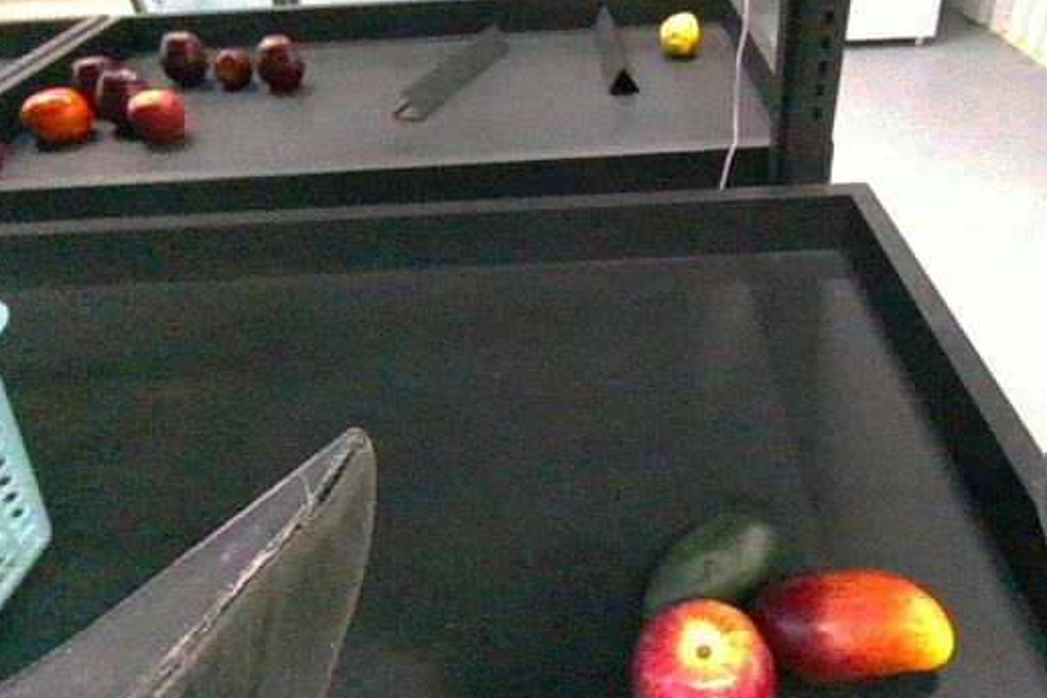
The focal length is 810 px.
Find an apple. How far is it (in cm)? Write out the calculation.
Pixel: (703, 676)
Edges: (634, 679), (774, 679)
Apparent span = 774 − 634 = 140 px
True span ≈ 7.5 cm
Depth = focal length × true span / apparent span = 810 × 7.5 / 140 = 43.4 cm
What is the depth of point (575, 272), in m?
0.865
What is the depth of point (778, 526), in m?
0.583
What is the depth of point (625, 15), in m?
1.555
